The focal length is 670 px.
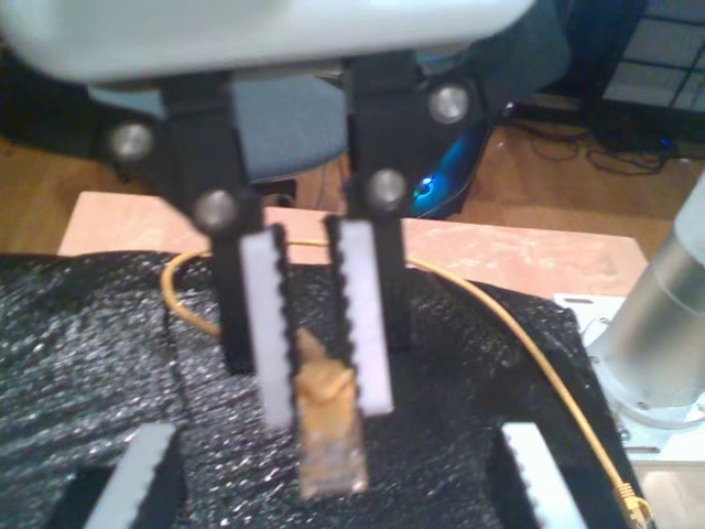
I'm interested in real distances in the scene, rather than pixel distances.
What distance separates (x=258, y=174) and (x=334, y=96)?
0.302 m

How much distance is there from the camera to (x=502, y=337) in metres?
0.512

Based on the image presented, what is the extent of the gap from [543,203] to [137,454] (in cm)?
214.5

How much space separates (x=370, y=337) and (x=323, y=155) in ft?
3.880

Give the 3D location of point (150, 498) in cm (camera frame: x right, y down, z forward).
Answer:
(-3.3, 3.7, 10.9)

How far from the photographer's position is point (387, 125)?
0.417 ft

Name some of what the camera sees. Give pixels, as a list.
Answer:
- plug [329, 441]

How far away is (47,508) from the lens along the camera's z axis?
0.365 metres

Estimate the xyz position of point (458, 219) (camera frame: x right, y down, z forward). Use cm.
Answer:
(31.5, -15.0, 201.9)

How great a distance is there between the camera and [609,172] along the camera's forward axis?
2.353 m

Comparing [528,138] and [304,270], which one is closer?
[304,270]

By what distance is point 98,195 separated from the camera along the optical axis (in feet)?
2.227

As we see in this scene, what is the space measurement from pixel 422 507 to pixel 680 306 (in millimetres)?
252

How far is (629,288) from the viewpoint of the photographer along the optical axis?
0.698 m

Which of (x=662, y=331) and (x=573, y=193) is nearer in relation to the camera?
(x=662, y=331)

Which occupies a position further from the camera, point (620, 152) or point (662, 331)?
point (620, 152)

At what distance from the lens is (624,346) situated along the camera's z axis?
1.833ft

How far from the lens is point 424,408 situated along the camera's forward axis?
0.453 m
